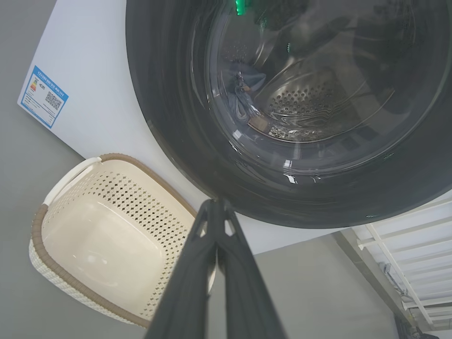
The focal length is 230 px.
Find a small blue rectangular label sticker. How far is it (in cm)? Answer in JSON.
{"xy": [44, 98], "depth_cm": 38.4}
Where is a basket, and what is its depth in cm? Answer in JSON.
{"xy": [112, 222], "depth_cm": 47.2}
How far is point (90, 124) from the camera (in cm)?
39.9
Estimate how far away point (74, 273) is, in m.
0.38
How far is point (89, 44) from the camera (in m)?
0.31
